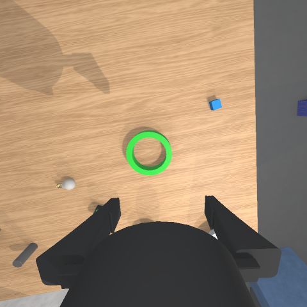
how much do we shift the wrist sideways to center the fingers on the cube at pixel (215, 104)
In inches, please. Right by 4.2 inches.
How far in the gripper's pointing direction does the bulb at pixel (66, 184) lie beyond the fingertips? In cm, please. 21.8 centimeters.
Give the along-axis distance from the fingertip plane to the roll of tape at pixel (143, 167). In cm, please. 23.1 centimeters.
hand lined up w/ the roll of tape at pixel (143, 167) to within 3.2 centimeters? No.
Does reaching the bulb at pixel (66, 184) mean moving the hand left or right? Left.
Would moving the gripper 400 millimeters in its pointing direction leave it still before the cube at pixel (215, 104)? No.
